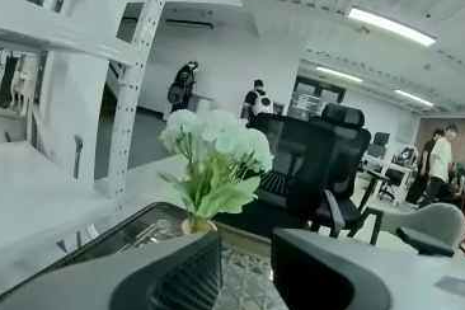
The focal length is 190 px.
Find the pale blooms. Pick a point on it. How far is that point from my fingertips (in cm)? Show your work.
Where the fingertips would meet: pixel (255, 228), depth ≈ 11.0 cm
Pale blooms: pixel (216, 144), depth ≈ 20.3 cm
Forward = object depth - fingertip depth = 20.3 - 11.0 = 9.3 cm
Right of the fingertips ≈ -3.5 cm
Down from the fingertips ≈ -4.9 cm
Distance = √(forward² + right² + down²) = √(9.3² + (-3.5)² + (-4.9)²) = 11.1 cm
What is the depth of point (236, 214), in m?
0.908
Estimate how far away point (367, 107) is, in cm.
390.9
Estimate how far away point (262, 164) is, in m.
0.257
